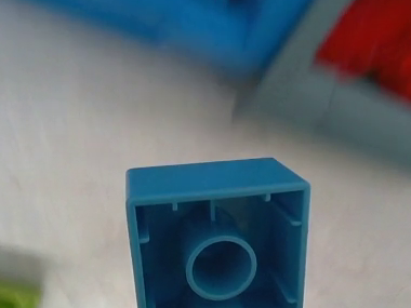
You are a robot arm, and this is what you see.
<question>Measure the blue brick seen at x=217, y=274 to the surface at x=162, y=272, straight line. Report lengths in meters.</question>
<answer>0.012m</answer>
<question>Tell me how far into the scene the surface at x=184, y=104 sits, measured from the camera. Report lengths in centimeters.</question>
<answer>22.4cm</answer>
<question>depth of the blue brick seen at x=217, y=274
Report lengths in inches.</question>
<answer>3.3in</answer>
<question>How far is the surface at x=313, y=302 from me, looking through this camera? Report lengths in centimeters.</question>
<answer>24.0cm</answer>
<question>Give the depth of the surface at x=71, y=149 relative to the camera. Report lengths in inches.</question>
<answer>8.2in</answer>
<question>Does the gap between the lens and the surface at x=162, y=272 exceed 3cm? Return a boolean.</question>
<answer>true</answer>
